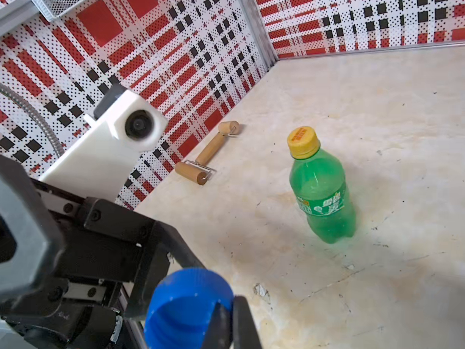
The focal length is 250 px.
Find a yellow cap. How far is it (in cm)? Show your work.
Position in the image: (304, 143)
Endpoints: (296, 128), (309, 156)
Size in the image = √((309 − 296)² + (156 − 128)²) = 31 px
Physical size ≈ 3.2 cm
Distance = focal length × physical size ÷ size in the image = 250 × 3.2 ÷ 31 = 25.8 cm
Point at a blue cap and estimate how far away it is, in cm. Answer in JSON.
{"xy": [188, 295], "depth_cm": 8.8}
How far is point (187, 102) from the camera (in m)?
0.75
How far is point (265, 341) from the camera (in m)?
0.30
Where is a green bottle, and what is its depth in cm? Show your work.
Position in the image: (317, 172)
Endpoints: (294, 193), (344, 174)
Size in the image = √((344 − 294)² + (193 − 174)²) = 53 px
Physical size ≈ 5.7 cm
Distance = focal length × physical size ÷ size in the image = 250 × 5.7 ÷ 53 = 26.9 cm
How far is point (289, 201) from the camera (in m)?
0.43
